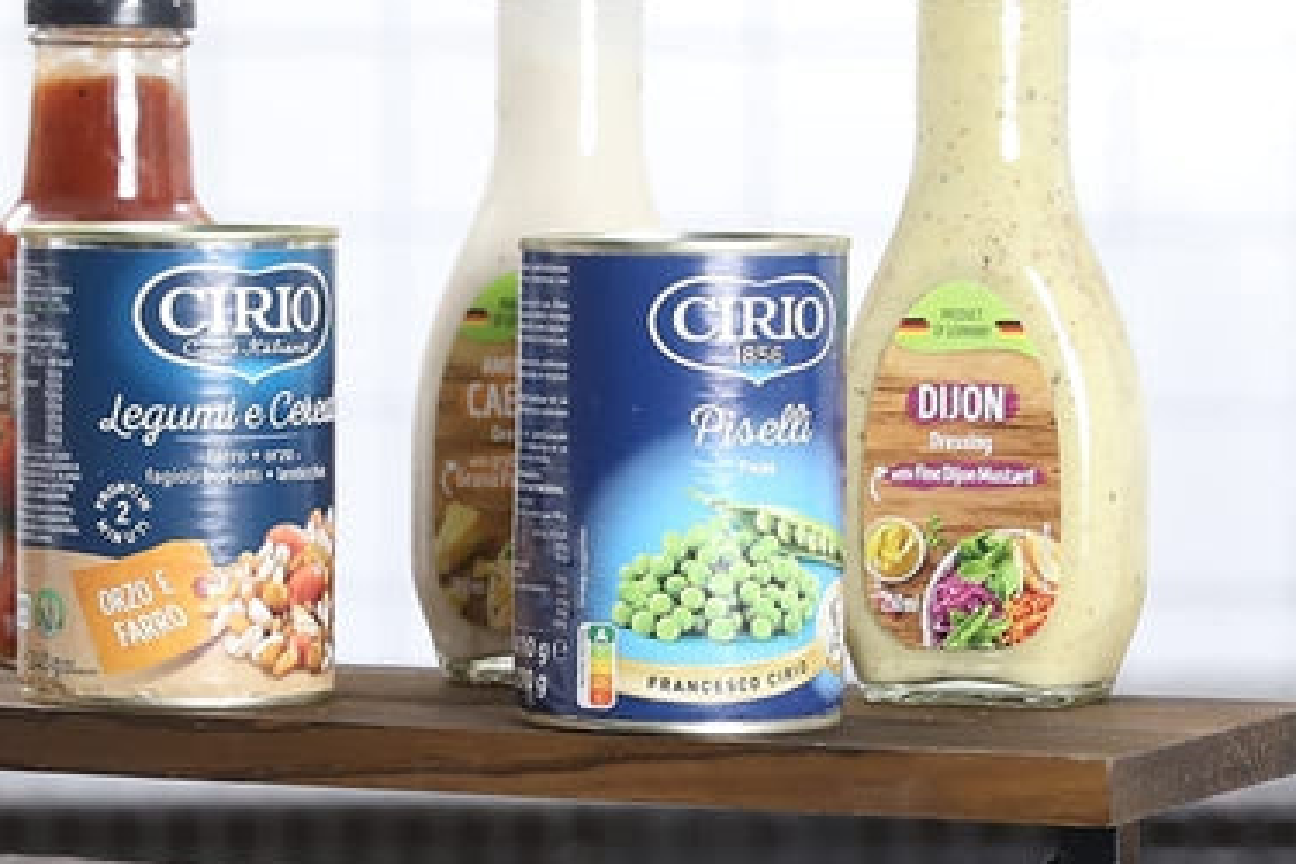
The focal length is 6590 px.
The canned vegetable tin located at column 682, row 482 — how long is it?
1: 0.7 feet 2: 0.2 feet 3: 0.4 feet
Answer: 3
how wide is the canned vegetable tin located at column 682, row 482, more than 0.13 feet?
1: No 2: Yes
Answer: 2
